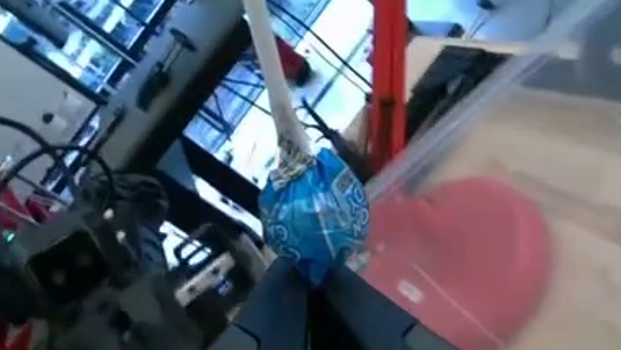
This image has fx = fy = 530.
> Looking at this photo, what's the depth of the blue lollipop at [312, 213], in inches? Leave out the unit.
4
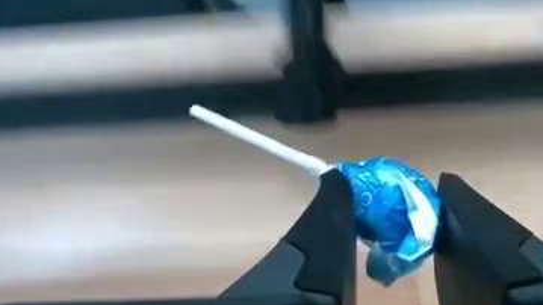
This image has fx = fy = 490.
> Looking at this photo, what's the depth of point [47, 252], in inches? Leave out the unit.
10
